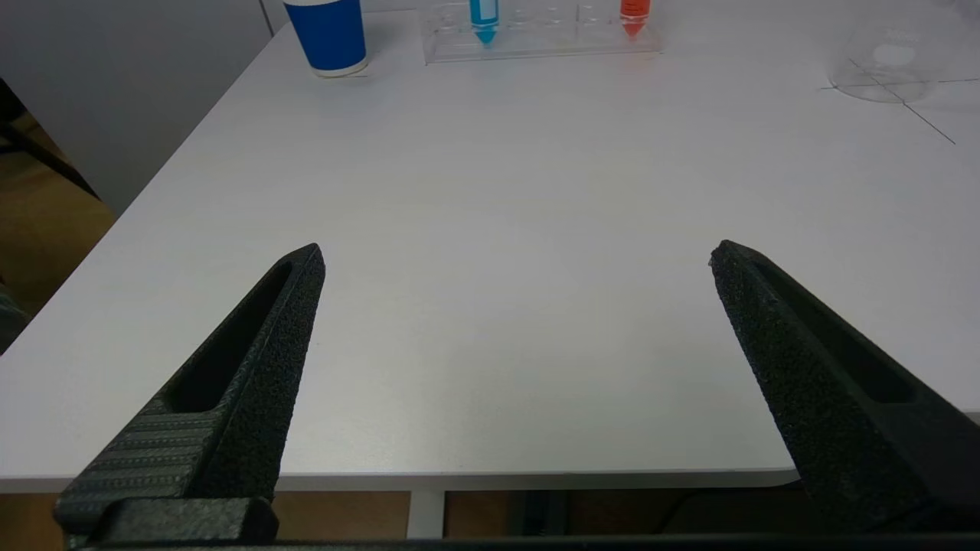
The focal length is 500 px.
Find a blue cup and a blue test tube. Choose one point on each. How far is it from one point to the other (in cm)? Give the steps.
Blue cup: at (328, 24), depth ≈ 46.2 cm
Blue test tube: at (485, 24), depth ≈ 50.7 cm
Difference across the image ≈ 14.9 cm
Depth difference = 50.7 - 46.2 = 4.5 cm
Total distance = √(difference across the image² + depth difference²) = √(14.9² + 4.5²) = 15.6 cm
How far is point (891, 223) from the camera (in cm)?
31.0
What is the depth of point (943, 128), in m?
0.377
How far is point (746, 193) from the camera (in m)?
0.339
